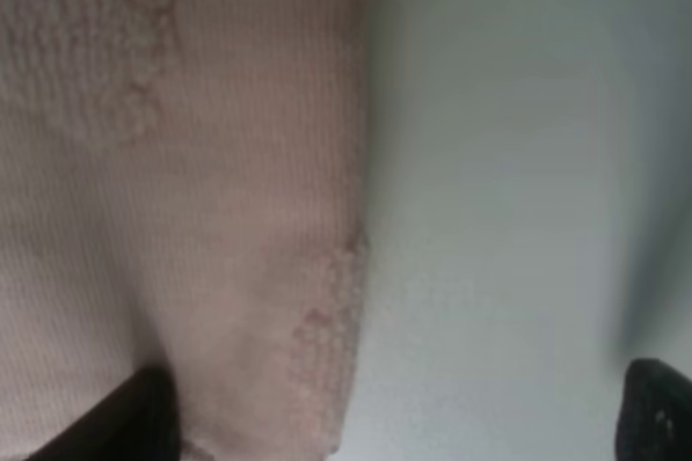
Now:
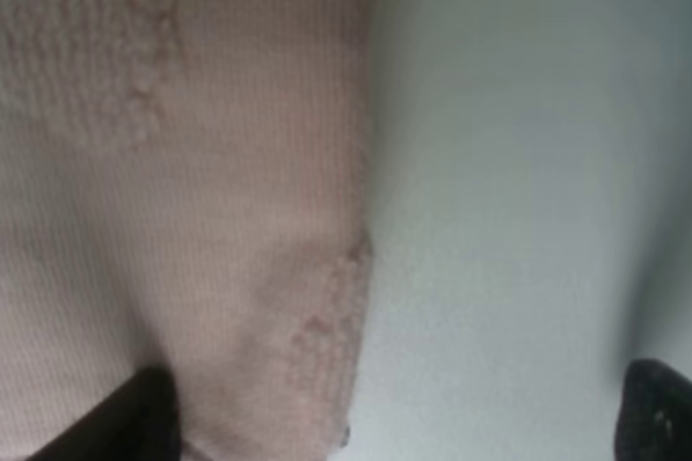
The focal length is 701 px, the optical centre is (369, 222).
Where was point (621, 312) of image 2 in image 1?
[614, 305]
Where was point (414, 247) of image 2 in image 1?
[409, 242]
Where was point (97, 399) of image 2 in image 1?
[94, 399]
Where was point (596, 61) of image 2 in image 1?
[585, 57]
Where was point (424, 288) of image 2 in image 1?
[420, 284]
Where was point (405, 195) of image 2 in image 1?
[399, 190]
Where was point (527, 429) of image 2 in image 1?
[523, 424]
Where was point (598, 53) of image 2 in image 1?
[587, 49]
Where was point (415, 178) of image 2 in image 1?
[409, 174]
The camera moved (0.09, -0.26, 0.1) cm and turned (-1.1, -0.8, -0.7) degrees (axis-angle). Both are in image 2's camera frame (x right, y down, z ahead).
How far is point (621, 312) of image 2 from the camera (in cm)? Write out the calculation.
Match in image 1: (614, 305)
Lens distortion: small
Without the rotation = (614, 305) rotated by (1.1, 0.8, 0.7) degrees = (624, 295)
Disparity in y = 295 - 312 = -17 px
Pixels from centre = 295 - 222 = 73 px
Depth = (focal length · move down - pixels from centre · move ahead) / disparity = (701 · (-0.26) - 73 · 0.1) / (-17) = (-182.26 - 7.3) / (-17) = -189.56 / (-17) = 11.2 cm
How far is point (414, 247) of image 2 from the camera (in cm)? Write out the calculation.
Match in image 1: (409, 242)
Lens distortion: small
Without the rotation = (409, 242) rotated by (1.1, 0.8, 0.7) degrees = (419, 229)
Disparity in y = 229 - 247 = -18 px
Pixels from centre = 229 - 222 = 7 px
Depth = (focal length · move down - pixels from centre · move ahead) / disparity = (701 · (-0.26) - 7 · 0.1) / (-18) = (-182.26 - 0.7) / (-18) = -182.96 / (-18) = 10.2 cm
